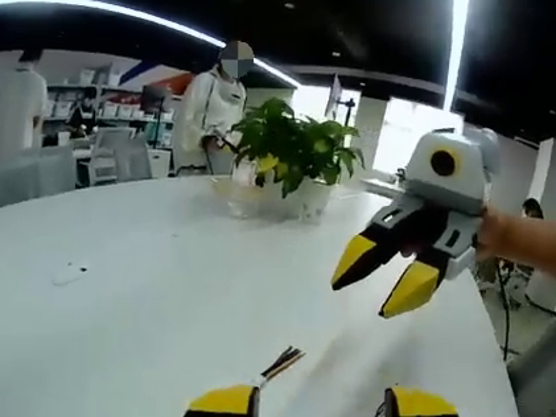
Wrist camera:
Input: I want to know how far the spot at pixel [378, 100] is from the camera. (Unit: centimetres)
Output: Somewhere near 526.7 centimetres.
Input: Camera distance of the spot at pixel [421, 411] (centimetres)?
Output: Estimated at 6.8 centimetres.
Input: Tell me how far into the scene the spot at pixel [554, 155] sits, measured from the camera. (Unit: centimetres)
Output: Looks like 291.5 centimetres.
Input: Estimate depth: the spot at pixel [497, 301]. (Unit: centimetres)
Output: 232.3 centimetres from the camera.
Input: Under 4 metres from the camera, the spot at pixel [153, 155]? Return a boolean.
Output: true
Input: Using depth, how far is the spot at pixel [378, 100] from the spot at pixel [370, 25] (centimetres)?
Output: Around 234.6 centimetres, point to point.
